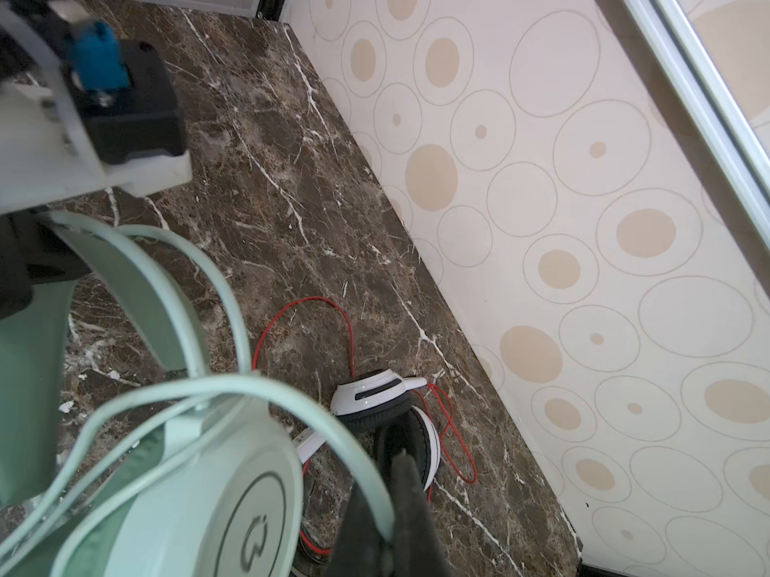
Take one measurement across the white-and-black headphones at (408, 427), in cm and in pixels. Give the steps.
True size ≈ 12.8 cm
Opposite edges: (360, 375), (439, 460)
Size in pixels = √((439 - 360)² + (460 - 375)²) = 116 px
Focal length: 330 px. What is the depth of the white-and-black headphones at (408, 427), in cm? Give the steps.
Depth = focal length × true size / size in pixels = 330 × 12.8 / 116 = 36.4 cm
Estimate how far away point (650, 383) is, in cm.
46.4
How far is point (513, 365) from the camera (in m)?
0.598
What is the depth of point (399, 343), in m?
0.533
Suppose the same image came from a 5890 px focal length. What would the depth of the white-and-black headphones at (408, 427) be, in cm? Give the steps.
Depth = focal length × true size / size in pixels = 5890 × 12.8 / 116 = 649.9 cm
